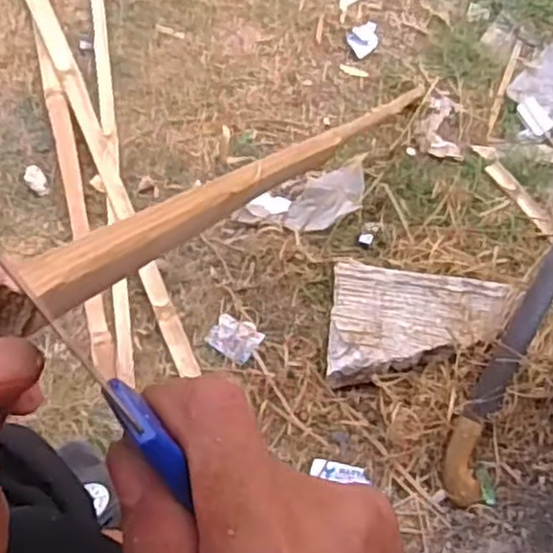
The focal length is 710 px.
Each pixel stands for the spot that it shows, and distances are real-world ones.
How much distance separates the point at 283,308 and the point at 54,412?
307 millimetres

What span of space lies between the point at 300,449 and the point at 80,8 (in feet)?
2.410

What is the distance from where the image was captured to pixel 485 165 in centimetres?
93.9

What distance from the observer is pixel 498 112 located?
38.53 inches

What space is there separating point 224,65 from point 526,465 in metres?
0.679

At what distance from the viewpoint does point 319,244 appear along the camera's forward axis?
35.06 inches

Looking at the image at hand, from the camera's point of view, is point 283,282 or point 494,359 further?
point 283,282

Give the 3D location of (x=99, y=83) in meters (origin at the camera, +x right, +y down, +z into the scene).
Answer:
(-0.247, -0.269, 1.049)

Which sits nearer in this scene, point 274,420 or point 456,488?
point 456,488

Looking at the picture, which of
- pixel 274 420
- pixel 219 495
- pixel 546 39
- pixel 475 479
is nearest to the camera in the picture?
pixel 219 495

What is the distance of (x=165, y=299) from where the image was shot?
2.953 ft

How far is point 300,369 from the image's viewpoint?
0.840 m

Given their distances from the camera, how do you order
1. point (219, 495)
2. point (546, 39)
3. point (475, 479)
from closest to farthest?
point (219, 495) < point (475, 479) < point (546, 39)

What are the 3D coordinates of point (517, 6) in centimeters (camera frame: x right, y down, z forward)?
(34.5, -38.4, 103.0)

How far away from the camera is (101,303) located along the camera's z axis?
91.4cm

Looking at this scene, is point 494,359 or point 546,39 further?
point 546,39

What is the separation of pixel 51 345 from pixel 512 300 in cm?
57.0

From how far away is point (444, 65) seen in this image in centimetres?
99.7

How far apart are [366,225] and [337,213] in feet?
0.134

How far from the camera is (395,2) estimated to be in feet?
3.499

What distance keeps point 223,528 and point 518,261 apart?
30.83 inches

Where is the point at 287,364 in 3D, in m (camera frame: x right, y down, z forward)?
(0.014, 0.107, 0.843)

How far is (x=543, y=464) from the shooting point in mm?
766
